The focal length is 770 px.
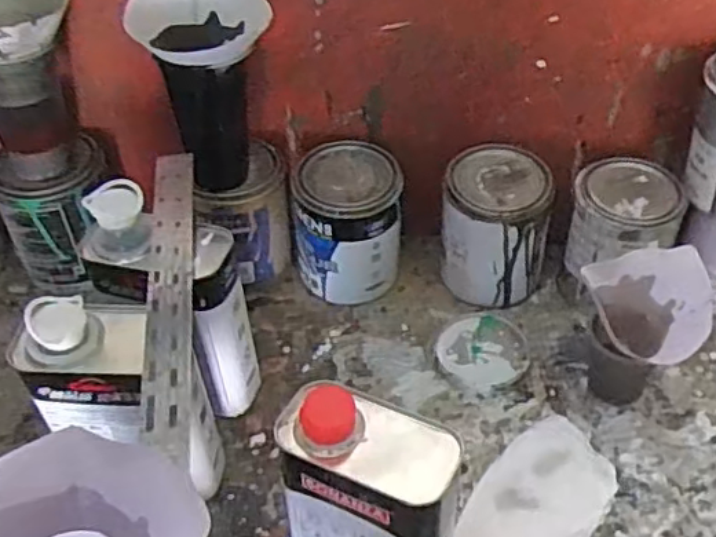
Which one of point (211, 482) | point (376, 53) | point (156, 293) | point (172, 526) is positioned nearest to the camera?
point (172, 526)

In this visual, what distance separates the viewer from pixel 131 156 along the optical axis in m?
0.82

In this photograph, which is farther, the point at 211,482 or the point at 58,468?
the point at 211,482

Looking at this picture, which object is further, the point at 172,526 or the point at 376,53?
the point at 376,53

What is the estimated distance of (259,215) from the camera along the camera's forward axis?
0.75 m

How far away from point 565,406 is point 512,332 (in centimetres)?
10.1

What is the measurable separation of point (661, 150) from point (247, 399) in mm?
471

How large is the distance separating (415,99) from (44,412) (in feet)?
1.41

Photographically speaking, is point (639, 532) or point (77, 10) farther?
point (77, 10)

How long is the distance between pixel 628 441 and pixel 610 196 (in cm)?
22.7

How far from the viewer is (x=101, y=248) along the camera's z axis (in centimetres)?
60.9

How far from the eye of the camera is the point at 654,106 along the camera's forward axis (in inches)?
28.85

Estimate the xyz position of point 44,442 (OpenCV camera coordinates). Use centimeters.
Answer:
(-15.0, 8.4, 38.7)

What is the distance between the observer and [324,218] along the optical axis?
722 mm

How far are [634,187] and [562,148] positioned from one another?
0.09 metres

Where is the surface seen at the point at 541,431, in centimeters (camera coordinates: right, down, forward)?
(16.4, 14.5, 67.9)

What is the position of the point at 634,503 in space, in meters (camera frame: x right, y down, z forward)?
(0.231, 0.197, 0.634)

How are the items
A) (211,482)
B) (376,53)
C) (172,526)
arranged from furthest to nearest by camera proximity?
(376,53) > (211,482) > (172,526)

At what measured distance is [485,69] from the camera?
0.73 meters

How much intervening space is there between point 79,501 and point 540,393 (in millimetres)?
448

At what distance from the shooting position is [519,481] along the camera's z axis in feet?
2.12

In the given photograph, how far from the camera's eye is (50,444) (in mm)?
387

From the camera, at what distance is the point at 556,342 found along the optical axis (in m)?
0.77
